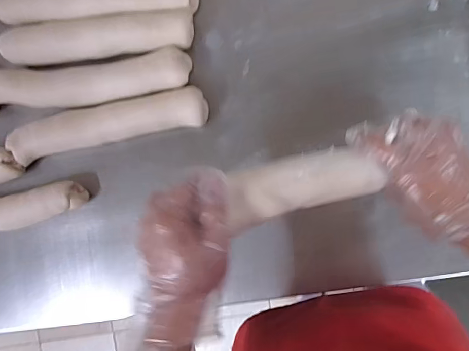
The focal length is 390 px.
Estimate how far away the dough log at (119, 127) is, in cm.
54.4
